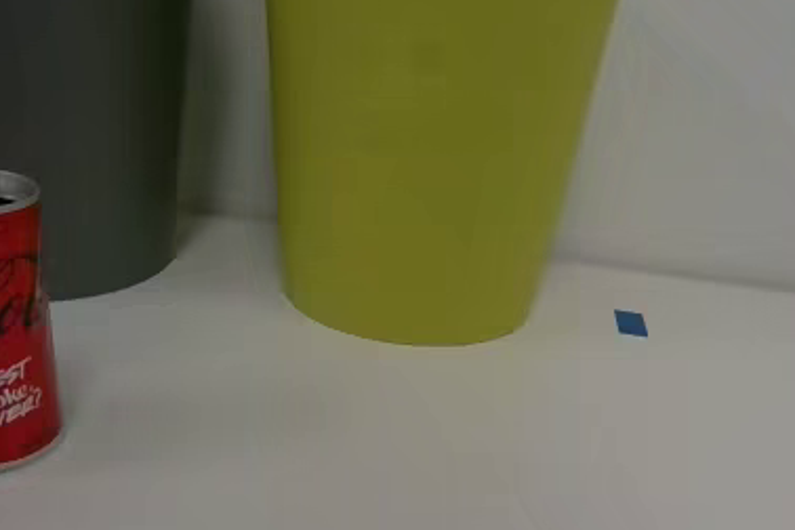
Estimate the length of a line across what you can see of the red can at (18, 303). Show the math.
Physical span: about 10.9 cm
Endpoints: (18, 175), (18, 463)
Span in the image = 463 - 175 = 288 px
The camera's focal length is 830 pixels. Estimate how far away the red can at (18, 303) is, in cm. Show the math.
Distance = focal length * physical span / span in the image = 830 * 10.9 / 288 = 31.4 cm
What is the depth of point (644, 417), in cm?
42.7
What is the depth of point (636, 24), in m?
0.545
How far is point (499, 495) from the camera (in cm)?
34.9
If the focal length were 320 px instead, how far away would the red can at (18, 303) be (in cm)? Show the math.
Distance = focal length * physical span / span in the image = 320 * 10.9 / 288 = 12.1 cm
